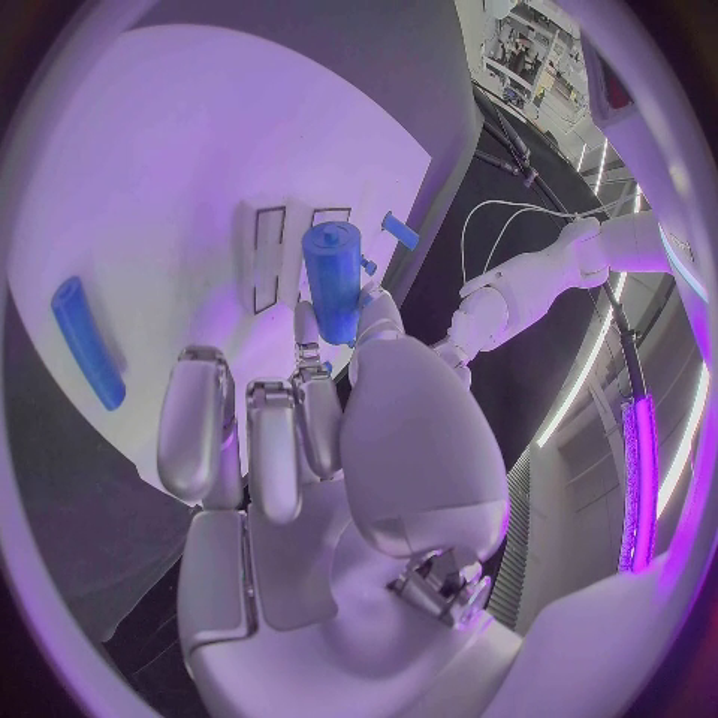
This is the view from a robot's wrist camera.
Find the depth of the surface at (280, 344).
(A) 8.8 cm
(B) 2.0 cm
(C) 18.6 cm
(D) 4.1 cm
(C)
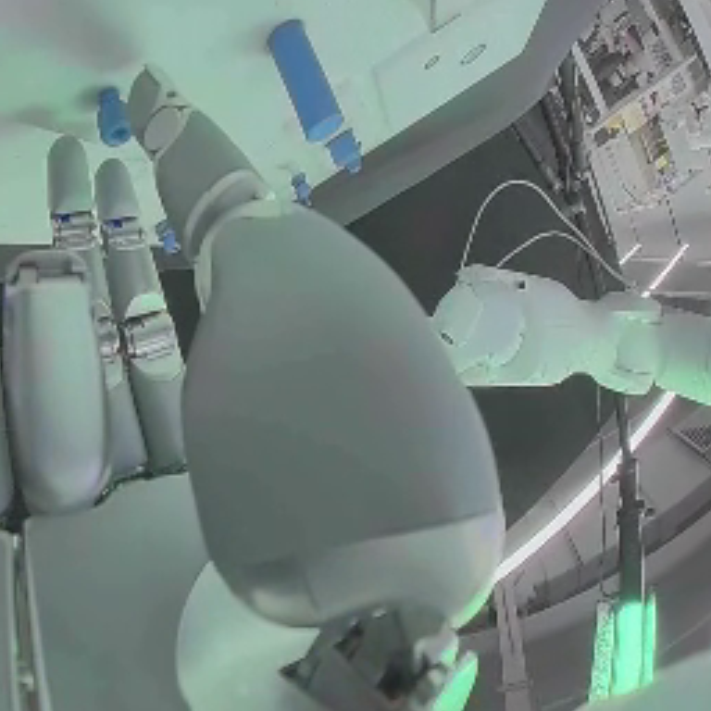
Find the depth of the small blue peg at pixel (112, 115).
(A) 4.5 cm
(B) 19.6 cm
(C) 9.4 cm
(C)
